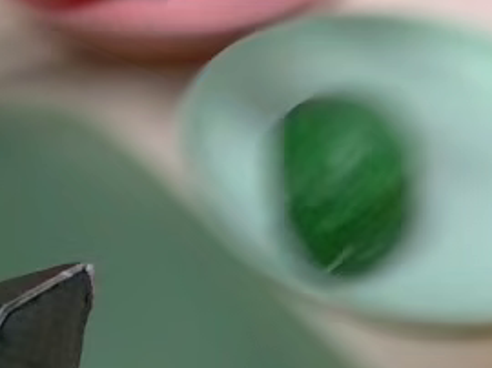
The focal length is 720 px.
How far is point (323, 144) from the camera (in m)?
0.275
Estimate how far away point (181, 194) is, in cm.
29.4
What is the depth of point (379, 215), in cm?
26.9
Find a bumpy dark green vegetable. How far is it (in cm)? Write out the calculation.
Location: (343, 153)
Edge pixels: (285, 193), (410, 176)
Apparent span = sqrt((410 - 285)^2 + (193 - 176)^2) = 126 px
True span ≈ 5.0 cm
Depth = focal length * true span / apparent span = 720 * 5.0 / 126 = 28.6 cm
